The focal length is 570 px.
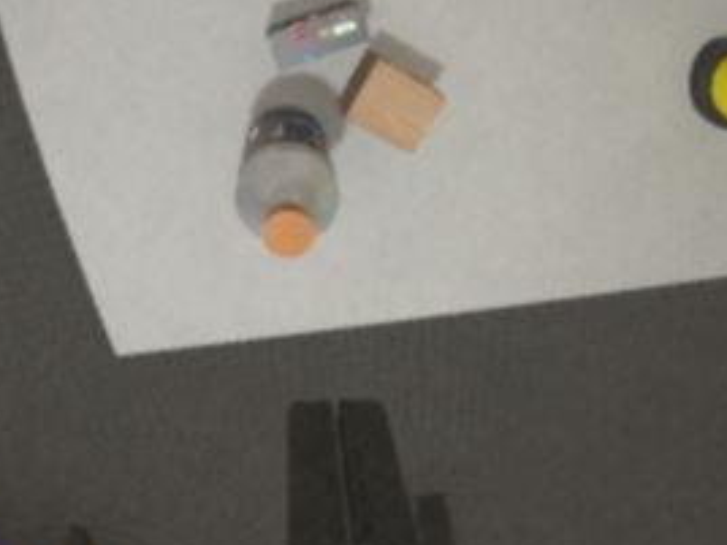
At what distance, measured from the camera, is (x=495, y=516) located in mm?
2030

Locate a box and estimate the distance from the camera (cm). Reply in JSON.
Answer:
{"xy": [318, 33], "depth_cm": 37.2}

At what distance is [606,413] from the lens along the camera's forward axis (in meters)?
1.80

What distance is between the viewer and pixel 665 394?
179.3cm

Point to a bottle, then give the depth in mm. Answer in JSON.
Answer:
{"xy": [286, 180], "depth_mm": 343}

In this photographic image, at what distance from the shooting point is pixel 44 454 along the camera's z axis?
162.0 cm

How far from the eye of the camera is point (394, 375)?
1.59 m

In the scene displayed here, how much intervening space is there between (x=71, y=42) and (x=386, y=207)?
0.30 m

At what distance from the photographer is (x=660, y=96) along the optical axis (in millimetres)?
485

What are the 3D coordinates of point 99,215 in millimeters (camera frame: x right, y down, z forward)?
(-237, -55, 479)

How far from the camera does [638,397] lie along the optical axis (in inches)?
70.00

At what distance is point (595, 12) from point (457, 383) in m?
1.31

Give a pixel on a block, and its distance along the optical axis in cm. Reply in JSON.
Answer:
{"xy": [389, 101], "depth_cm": 40.6}

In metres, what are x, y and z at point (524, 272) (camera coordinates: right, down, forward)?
(0.164, -0.002, 0.567)

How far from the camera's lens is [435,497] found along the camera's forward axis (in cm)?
188.4
